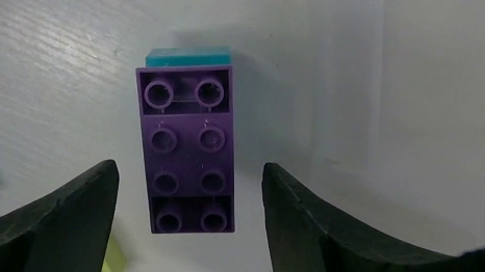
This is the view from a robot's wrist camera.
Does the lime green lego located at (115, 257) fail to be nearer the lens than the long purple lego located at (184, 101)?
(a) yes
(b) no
a
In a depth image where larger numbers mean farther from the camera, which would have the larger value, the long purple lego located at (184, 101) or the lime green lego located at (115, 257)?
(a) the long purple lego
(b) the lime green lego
b
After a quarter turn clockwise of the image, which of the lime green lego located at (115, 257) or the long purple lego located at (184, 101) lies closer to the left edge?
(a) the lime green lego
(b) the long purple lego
a
